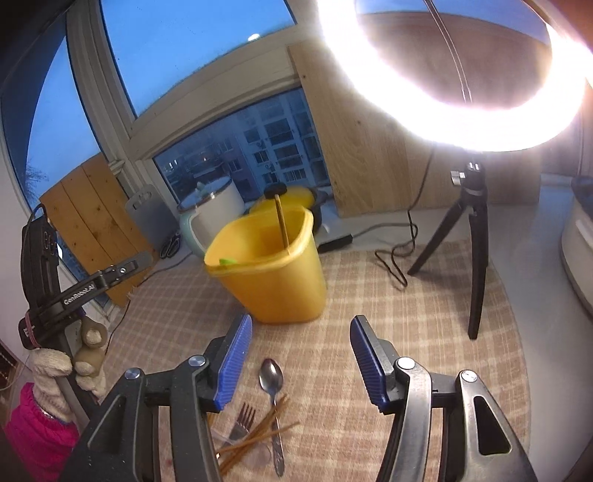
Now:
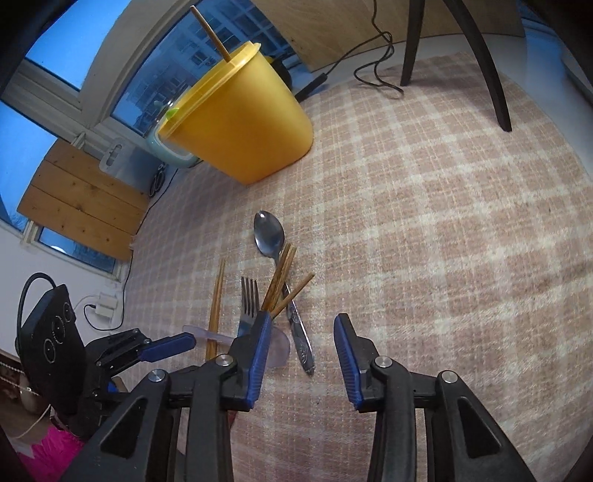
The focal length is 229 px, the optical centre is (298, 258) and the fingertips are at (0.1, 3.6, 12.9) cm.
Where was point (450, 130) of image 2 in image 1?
[427, 335]
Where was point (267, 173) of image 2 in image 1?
[279, 321]
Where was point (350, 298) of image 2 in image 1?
[318, 439]
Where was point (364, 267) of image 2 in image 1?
[332, 424]
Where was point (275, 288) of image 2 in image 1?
[269, 420]
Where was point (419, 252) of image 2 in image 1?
[371, 423]
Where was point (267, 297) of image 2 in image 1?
[261, 423]
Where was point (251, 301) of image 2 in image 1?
[247, 419]
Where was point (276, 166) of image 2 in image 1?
[289, 321]
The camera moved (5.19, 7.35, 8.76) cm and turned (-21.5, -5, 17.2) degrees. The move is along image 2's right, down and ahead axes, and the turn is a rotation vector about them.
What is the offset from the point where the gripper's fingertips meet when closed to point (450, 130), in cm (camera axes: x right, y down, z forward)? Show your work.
Same point in image 1: (427, 335)
Lens distortion: too large to triangulate
Estimated depth ≈ 15.9 cm
Right of the camera ≈ 14.7 cm
Down from the camera ≈ -12.3 cm
Offset = (right, down, depth) - fingertips = (14.7, -12.3, 15.9) - (0.1, 3.6, 12.9) = (14.6, -15.9, 3.0) cm
Between the fingers? no
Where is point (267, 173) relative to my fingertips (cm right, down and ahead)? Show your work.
Same point in image 1: (279, 321)
Lens distortion: too large to triangulate
Estimated depth ≈ 27.1 cm
Right of the camera ≈ -4.0 cm
Down from the camera ≈ -10.6 cm
Offset = (right, down, depth) - fingertips = (-4.0, -10.6, 27.1) - (0.1, 3.6, 12.9) = (-4.1, -14.2, 14.2) cm
Between the fingers? no
